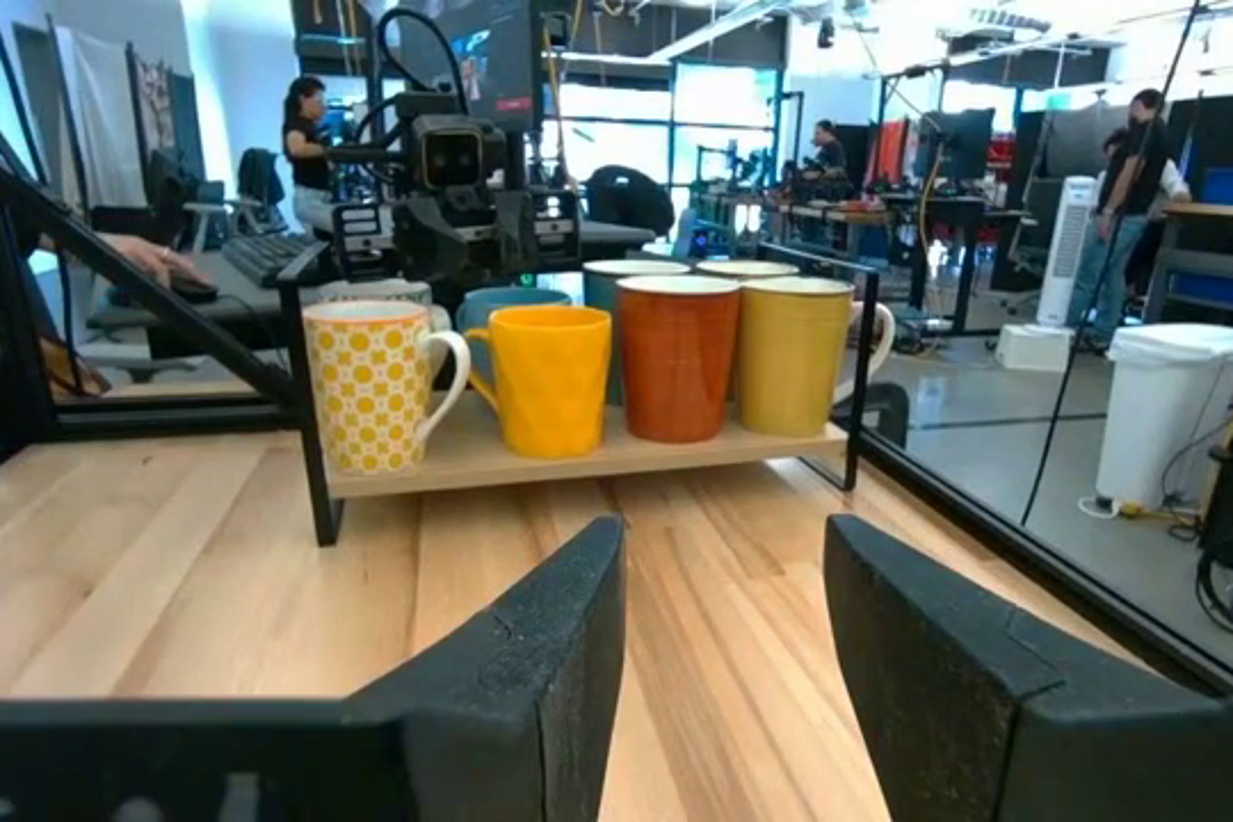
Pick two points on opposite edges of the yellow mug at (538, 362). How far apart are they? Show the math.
True span ≈ 11.0 cm
Endpoints: (538, 307), (538, 457)
Apparent span = 457 - 307 = 150 px
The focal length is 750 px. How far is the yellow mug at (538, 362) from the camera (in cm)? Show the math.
Distance from the camera = focal length * true span / apparent span = 750 * 11.0 / 150 = 55.0 cm
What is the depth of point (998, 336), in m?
4.846
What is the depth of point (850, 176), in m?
4.972
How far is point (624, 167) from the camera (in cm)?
254.6
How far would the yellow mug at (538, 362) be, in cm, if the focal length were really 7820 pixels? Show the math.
Distance from the camera = focal length * true span / apparent span = 7820 * 11.0 / 150 = 573.5 cm
